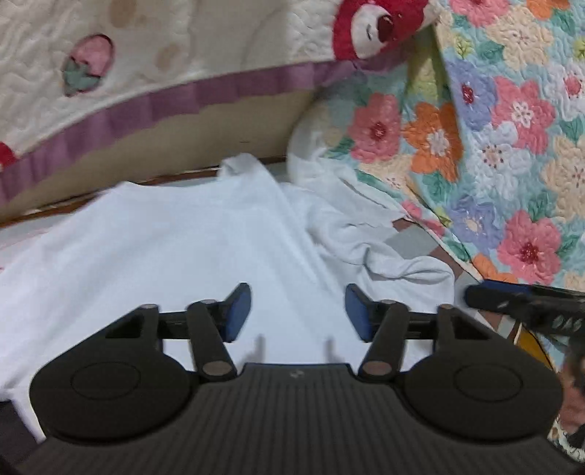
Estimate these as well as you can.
| farther from viewpoint the spot at <312, 154> vs the spot at <146, 165> | spot at <312, 154> |
| farther from viewpoint the spot at <399, 109> vs the spot at <202, 175> | spot at <399, 109> |
| the spot at <476, 28> camera depth (centimeters) | 38.9 |
| depth of the spot at <418, 201> (centimeters) | 54.0 |
| distance from camera to the spot at <526, 255> (centimeters) | 39.8 |
| the spot at <202, 175> / the spot at <312, 154> distance (centimeters) | 20.7 |
